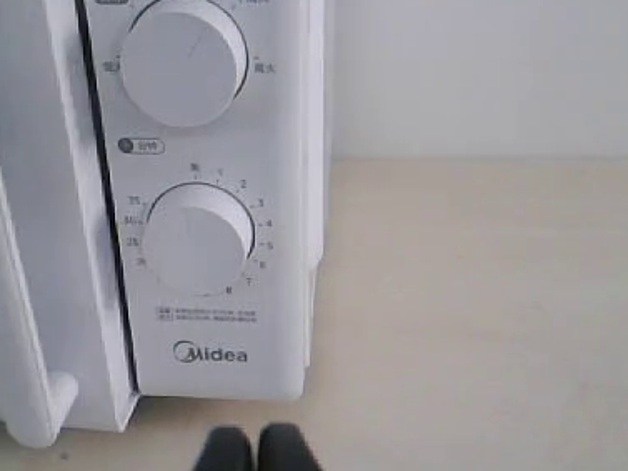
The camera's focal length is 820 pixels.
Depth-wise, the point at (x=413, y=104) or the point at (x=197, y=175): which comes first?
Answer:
point at (x=197, y=175)
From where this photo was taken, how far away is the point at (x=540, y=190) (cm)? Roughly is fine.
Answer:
63
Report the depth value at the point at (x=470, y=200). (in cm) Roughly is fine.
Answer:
62
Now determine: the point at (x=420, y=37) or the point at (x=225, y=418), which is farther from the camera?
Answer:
point at (x=420, y=37)
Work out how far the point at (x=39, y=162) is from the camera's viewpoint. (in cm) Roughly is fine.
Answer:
30
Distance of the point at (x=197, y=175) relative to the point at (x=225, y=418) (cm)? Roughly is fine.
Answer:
14
